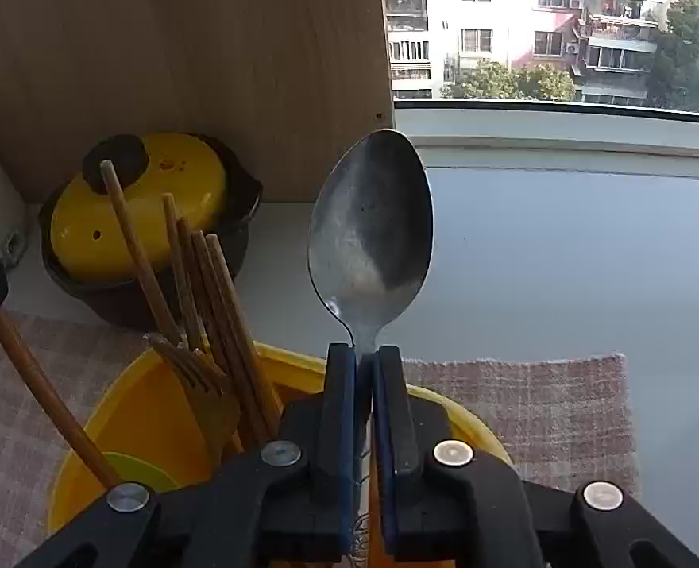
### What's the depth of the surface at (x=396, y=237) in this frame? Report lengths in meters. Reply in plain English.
The camera is separated from the surface at (x=396, y=237) by 0.129 m.

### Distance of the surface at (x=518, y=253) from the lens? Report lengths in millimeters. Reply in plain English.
The surface at (x=518, y=253) sits 364 mm from the camera.

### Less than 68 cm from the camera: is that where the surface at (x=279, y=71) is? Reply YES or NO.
YES.

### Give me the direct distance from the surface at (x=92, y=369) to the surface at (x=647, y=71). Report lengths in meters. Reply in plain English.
The real-world distance between the surface at (x=92, y=369) and the surface at (x=647, y=71) is approximately 0.560 m.

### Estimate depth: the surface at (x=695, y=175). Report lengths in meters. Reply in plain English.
The estimated depth of the surface at (x=695, y=175) from the camera is 0.387 m.

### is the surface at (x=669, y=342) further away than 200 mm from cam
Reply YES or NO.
YES.

